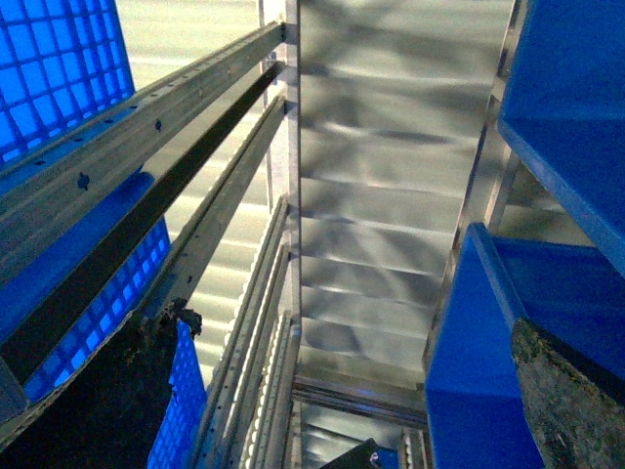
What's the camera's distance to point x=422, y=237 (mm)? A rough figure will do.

approximately 1097 millimetres

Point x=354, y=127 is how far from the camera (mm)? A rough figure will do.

approximately 964 millimetres

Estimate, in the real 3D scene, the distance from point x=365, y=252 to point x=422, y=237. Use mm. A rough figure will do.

approximately 170 millimetres

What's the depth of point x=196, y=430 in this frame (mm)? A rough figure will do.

approximately 543 millimetres

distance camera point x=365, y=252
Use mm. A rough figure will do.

approximately 1160 millimetres

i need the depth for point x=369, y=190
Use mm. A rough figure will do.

approximately 1050 millimetres

